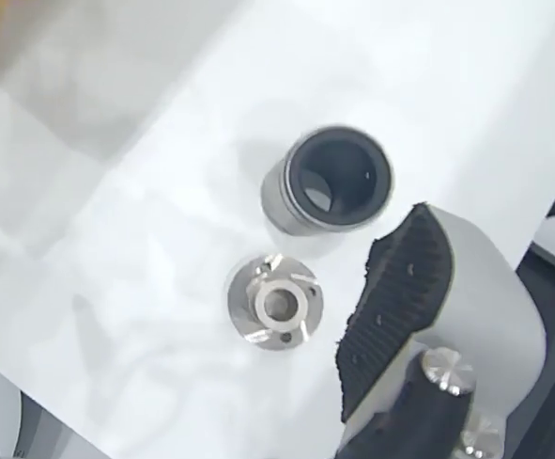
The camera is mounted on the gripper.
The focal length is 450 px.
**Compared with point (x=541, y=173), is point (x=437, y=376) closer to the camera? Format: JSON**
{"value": true}

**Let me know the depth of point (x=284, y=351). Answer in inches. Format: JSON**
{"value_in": 11.3}

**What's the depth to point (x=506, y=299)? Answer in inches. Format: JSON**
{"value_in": 3.5}

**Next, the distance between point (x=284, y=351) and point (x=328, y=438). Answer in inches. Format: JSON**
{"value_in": 2.3}

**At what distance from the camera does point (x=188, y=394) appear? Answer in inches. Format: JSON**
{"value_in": 10.8}

